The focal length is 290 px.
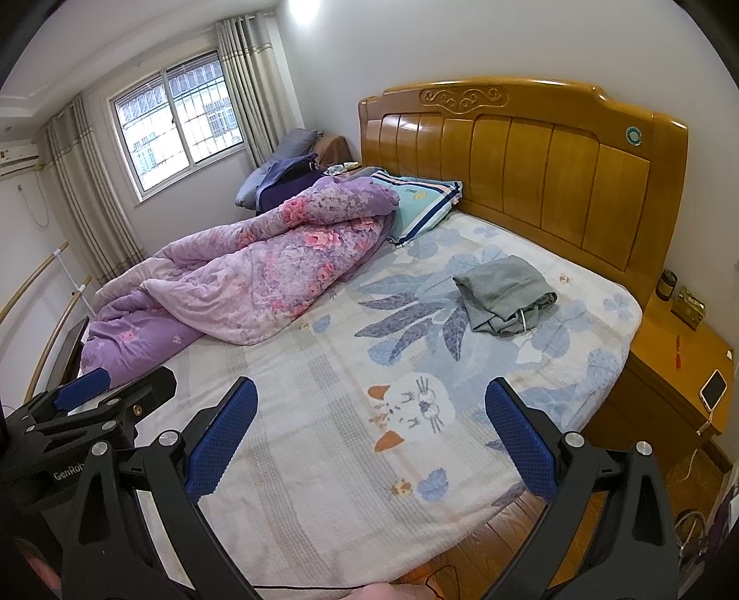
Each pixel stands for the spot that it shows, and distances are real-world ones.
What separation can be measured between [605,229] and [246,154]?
3212 mm

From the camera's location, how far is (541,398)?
1.627 feet

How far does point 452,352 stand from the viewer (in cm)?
65.0

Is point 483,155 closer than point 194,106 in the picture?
Yes

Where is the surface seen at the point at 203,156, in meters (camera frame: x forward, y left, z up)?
(2.492, 1.870, 1.588)

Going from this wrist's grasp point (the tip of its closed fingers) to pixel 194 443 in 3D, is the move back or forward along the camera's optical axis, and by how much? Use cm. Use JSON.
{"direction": "back", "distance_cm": 5.3}

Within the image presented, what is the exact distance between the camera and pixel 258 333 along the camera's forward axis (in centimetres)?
82.1

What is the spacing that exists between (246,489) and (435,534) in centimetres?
38.1

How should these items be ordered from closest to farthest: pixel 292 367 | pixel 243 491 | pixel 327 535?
pixel 327 535 < pixel 243 491 < pixel 292 367

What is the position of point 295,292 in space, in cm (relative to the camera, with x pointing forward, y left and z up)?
(85.6, 23.0, 1.9)

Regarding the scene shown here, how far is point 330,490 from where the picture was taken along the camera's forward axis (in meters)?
0.444

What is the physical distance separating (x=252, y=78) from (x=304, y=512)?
339.3cm

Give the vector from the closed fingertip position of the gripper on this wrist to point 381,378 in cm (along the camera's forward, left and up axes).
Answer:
(50.3, -2.4, -14.7)

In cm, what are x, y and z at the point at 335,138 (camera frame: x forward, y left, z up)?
(210.5, 29.3, 134.0)

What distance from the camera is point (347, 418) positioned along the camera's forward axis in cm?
56.7

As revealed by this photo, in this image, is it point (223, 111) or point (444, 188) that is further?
point (223, 111)

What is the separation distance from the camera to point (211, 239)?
1.147 metres

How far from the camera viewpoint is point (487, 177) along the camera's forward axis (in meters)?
0.948

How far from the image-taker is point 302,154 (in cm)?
225.3

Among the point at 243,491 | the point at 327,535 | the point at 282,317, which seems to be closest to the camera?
the point at 327,535

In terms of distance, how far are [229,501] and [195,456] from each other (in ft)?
1.865

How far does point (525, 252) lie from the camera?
0.857m

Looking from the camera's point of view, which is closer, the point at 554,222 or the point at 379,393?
the point at 379,393

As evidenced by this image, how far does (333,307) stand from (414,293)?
253 mm

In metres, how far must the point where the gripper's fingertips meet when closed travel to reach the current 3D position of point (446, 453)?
0.451

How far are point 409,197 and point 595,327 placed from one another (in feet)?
2.916

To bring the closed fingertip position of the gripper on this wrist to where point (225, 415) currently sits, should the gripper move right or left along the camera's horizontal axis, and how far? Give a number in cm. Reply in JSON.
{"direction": "left", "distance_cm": 6.0}
